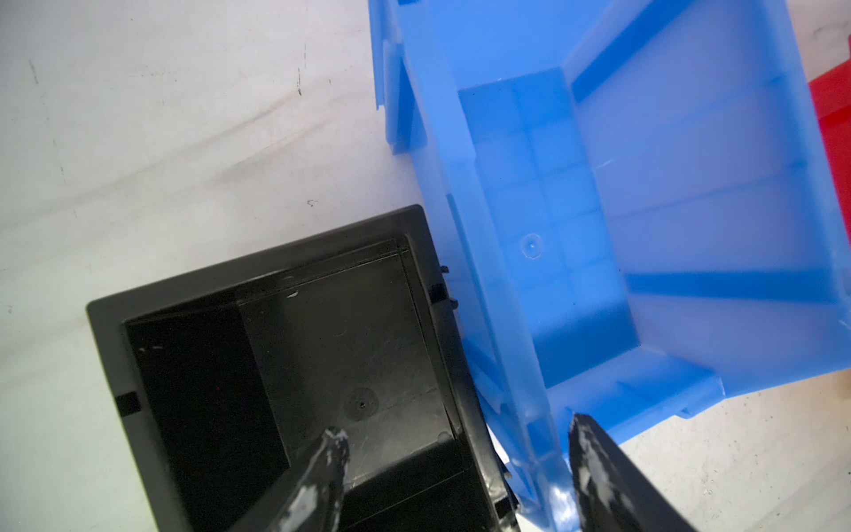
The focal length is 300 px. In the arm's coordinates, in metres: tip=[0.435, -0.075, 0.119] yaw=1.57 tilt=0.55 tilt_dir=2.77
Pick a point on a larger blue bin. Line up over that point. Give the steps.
Larger blue bin: pixel (610, 137)
Going straight down, the gripper lands at: (406, 358)
Offset right in the image ≈ 0.130 m
Offset up in the image ≈ 0.134 m
Image right, in the arm's axes = (cos(yaw), sin(yaw)) = (cos(1.57), sin(1.57)) = (0.001, 1.000)
Image up, in the arm's axes = (-sin(yaw), cos(yaw)) = (-1.000, 0.001)
Move = offset right × image right + offset up × image up = 0.130 × (0.001, 1.000) + 0.134 × (-1.000, 0.001) = (-0.134, 0.130) m
Target = tip + move = (0.435, -0.075) + (-0.134, 0.130) = (0.301, 0.055) m
Distance to move = √((-0.134)² + 0.130²) = 0.187 m
Already lined up (within 0.02 m)? 0.187 ≥ 0.02, so no
